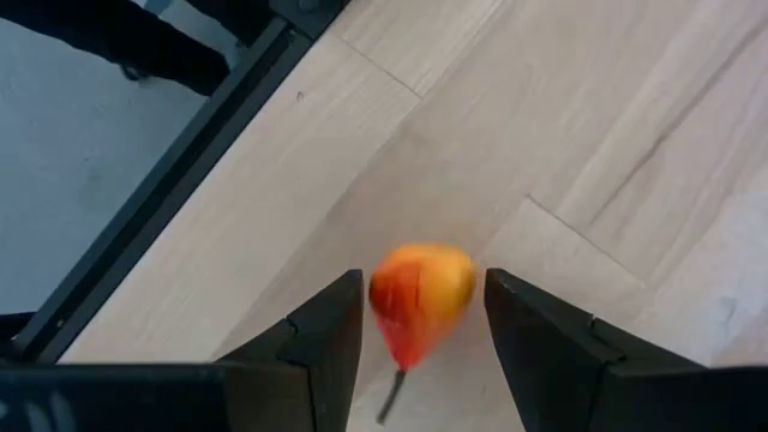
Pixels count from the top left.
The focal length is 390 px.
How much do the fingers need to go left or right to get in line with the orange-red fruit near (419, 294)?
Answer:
left 0.2 cm
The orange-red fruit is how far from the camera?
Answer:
~10.0 cm
